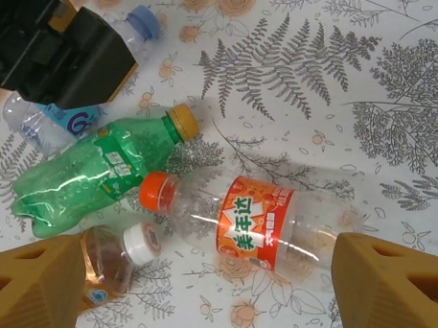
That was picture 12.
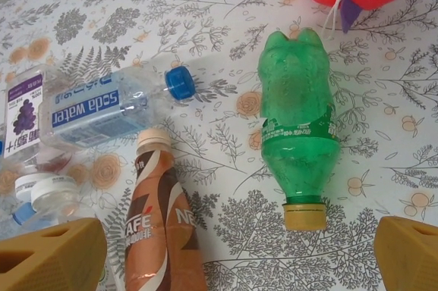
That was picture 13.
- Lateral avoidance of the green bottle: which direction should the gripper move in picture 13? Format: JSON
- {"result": "left"}
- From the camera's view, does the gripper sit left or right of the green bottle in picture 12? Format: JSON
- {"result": "right"}
